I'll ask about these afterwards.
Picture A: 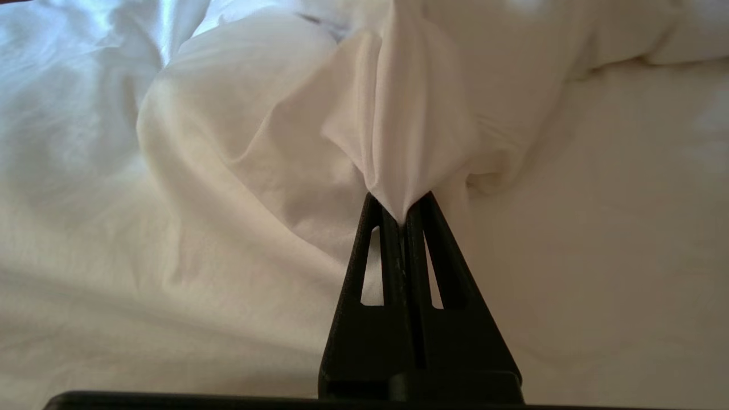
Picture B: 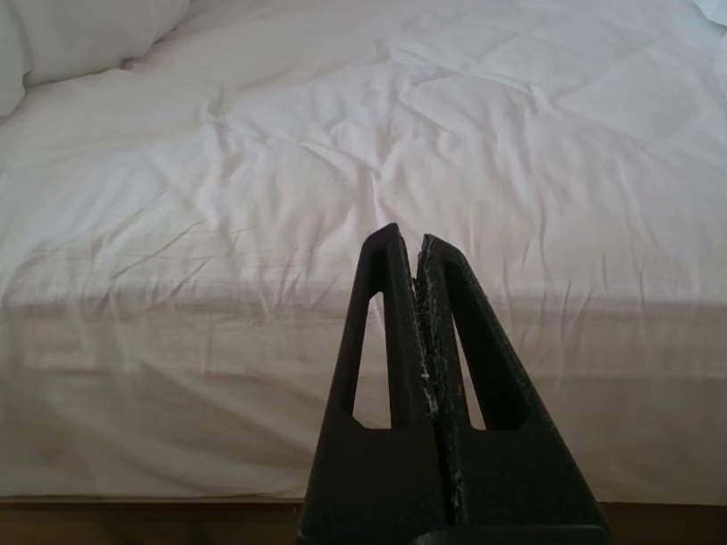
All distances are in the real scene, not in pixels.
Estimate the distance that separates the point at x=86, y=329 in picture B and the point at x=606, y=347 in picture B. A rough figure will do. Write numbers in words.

Thirty-eight centimetres.

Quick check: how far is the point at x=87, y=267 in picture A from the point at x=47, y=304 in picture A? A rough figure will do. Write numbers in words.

Four centimetres.

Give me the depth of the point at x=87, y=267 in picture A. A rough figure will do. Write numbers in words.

Twenty-seven centimetres.

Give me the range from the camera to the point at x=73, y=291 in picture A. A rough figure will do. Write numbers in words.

Twenty-seven centimetres.

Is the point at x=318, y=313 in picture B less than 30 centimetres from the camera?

No.

